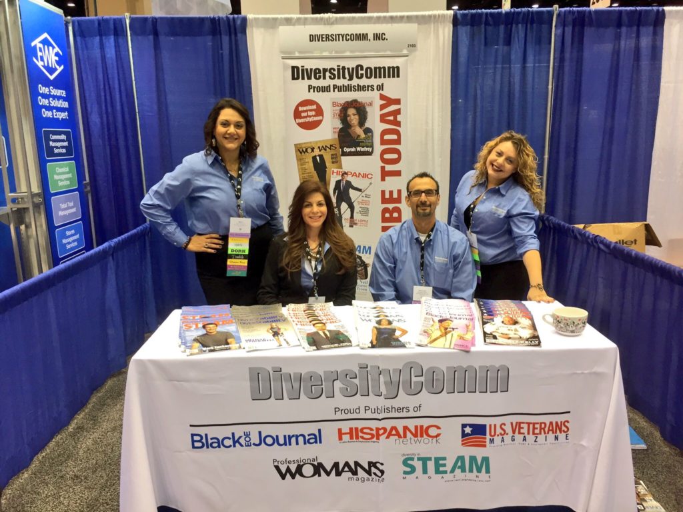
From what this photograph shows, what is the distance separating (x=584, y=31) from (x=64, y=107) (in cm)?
350

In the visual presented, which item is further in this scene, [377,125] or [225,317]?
[377,125]

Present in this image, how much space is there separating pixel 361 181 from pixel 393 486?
2.48m

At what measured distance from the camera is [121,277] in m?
3.25

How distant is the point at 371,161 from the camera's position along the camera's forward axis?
3.80m

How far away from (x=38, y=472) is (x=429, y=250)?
1.95 meters

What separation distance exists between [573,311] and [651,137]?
2.79 meters

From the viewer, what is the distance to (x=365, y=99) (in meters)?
3.70

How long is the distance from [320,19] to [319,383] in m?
2.79

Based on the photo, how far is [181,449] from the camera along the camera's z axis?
167 cm

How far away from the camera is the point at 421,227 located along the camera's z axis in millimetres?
2268

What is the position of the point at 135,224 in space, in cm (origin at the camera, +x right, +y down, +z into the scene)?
(-155, -24, 390)

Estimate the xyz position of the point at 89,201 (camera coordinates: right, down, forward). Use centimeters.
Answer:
(-185, -40, 381)

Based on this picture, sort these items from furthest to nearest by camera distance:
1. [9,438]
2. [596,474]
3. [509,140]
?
[509,140], [9,438], [596,474]

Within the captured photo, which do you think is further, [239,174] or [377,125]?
[377,125]

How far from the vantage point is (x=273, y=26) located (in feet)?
11.9

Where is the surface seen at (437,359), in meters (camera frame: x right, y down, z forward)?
(0.30, 0.33, 1.63)

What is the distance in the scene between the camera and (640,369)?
2598 millimetres

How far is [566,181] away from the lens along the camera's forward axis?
3.91m

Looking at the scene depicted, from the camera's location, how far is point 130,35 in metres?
3.58

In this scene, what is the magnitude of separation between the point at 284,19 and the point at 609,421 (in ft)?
10.4

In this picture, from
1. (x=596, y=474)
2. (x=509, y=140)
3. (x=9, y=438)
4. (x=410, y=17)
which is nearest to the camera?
(x=596, y=474)

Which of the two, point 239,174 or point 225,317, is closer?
point 225,317
